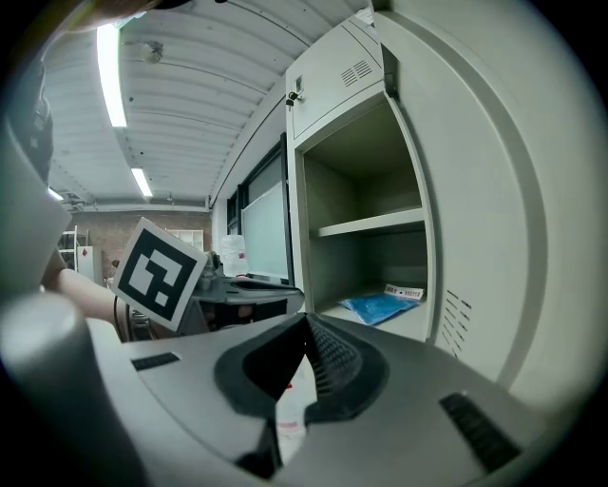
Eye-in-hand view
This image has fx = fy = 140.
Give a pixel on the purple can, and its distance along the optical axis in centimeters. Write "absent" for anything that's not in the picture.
absent
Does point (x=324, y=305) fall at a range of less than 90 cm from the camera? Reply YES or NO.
YES.
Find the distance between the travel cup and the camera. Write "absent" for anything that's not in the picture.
absent
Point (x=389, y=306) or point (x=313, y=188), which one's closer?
Point (x=389, y=306).
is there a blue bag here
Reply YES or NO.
YES.
